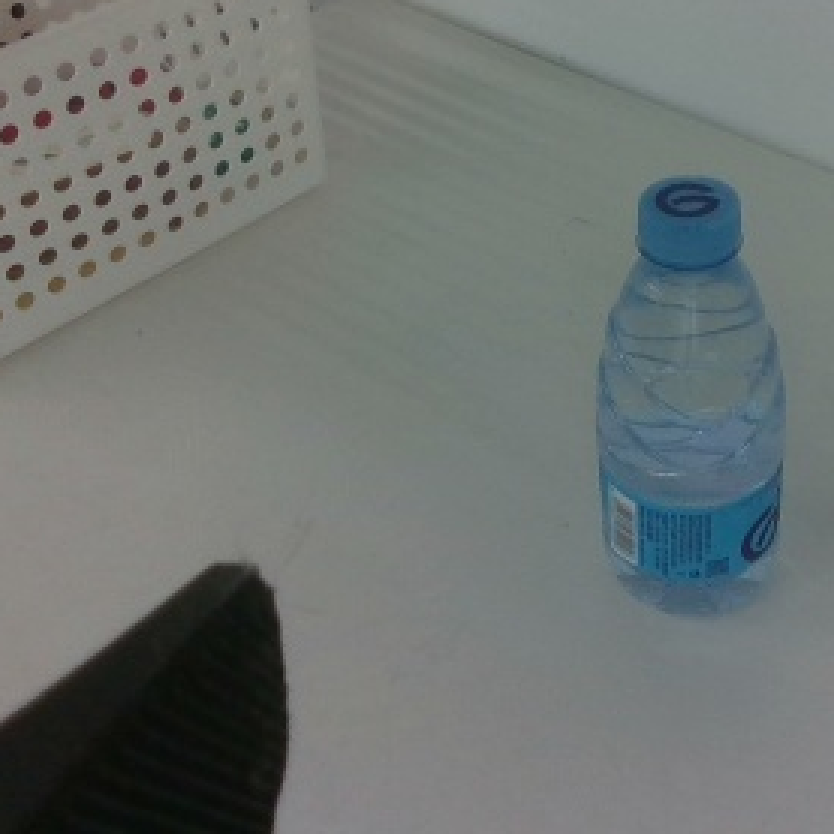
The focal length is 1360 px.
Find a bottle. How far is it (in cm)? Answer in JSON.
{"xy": [687, 368], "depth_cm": 43.2}
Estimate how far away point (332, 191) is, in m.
0.72
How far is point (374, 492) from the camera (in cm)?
54.8
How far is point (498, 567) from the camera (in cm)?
51.7
